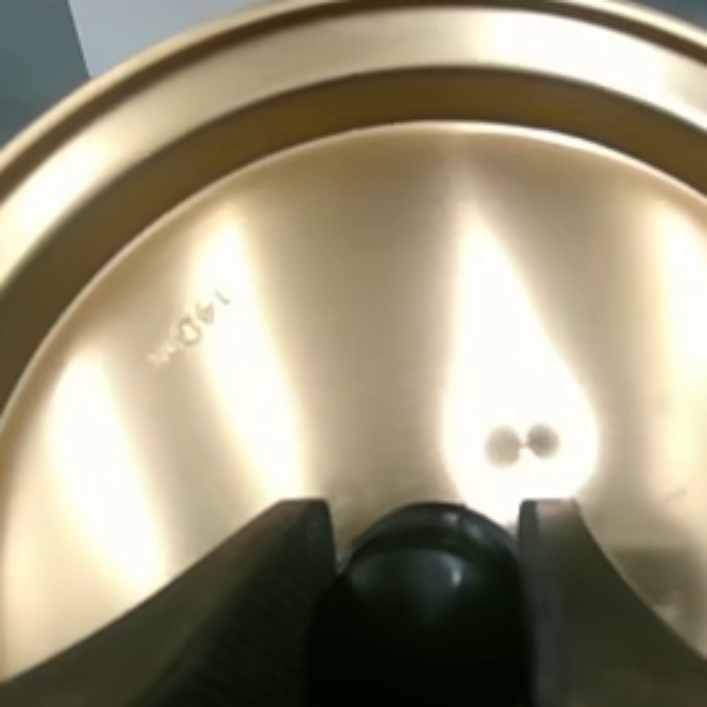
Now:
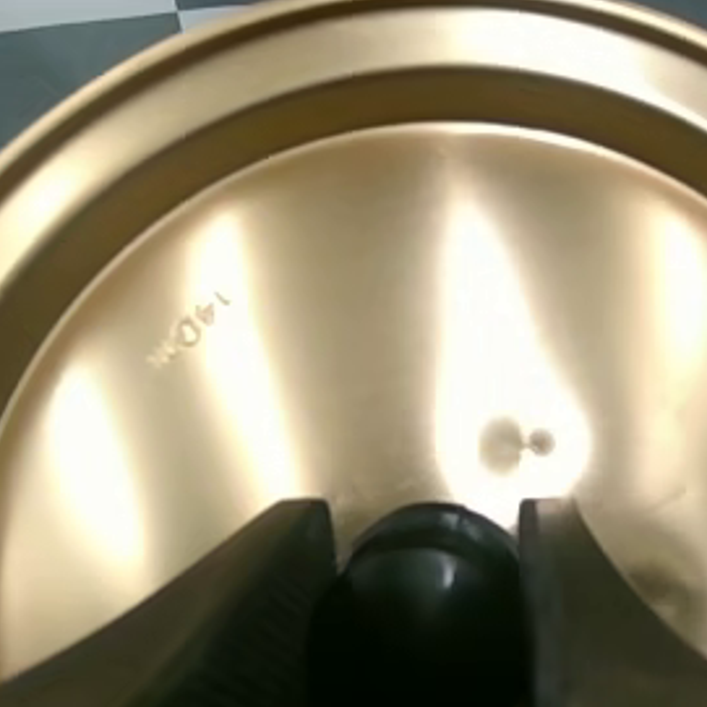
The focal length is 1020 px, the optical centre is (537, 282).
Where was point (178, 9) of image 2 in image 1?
out of view
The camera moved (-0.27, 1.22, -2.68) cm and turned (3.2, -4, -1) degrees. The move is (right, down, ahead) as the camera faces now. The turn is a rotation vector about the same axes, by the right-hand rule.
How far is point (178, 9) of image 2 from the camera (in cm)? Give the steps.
In image 1: out of view, so can't triangulate
Depth by eye ≈ 50.3 cm
